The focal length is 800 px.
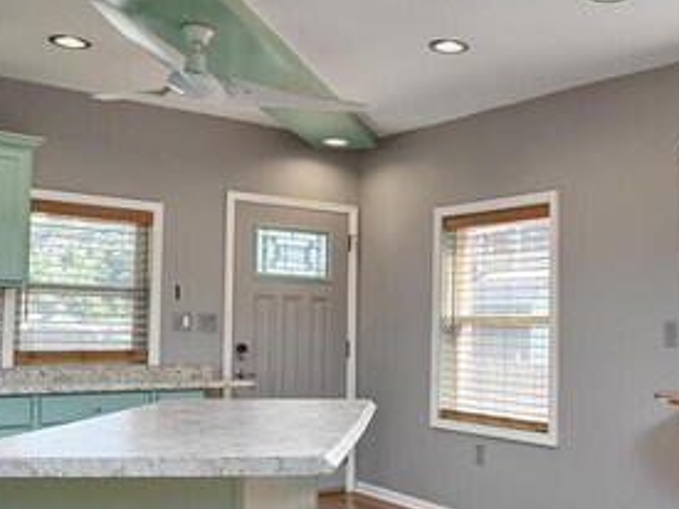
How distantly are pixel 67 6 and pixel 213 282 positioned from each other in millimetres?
2091

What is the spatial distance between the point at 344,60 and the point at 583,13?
4.18 ft

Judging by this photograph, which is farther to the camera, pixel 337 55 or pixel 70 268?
pixel 70 268

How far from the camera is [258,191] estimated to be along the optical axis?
18.1 ft

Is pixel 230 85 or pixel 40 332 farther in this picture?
pixel 40 332

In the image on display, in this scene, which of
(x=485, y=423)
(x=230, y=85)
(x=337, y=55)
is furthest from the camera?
(x=485, y=423)

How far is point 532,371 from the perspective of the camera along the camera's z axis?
15.0 feet

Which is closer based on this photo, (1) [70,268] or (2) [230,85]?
(2) [230,85]

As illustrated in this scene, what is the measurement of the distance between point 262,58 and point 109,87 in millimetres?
1306

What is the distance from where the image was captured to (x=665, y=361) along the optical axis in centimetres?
369

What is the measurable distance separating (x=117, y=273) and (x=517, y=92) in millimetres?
2601

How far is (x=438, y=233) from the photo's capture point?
5217mm

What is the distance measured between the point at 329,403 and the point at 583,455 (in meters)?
1.83

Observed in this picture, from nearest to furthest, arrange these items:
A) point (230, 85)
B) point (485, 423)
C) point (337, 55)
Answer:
point (230, 85) → point (337, 55) → point (485, 423)

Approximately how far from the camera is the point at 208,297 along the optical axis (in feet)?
17.4

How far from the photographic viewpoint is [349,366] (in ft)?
19.1

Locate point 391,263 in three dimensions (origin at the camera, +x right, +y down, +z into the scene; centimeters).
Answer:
(38, 7, 561)

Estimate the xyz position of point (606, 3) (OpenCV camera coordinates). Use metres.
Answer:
(1.08, -1.00, 3.19)

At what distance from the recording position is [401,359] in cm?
547

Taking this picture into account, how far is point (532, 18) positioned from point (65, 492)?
259 centimetres

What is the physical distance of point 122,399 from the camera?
4.52 m

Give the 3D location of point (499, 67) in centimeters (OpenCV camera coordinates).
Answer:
(84, -95, 411)

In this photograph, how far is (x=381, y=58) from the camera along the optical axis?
13.3 ft
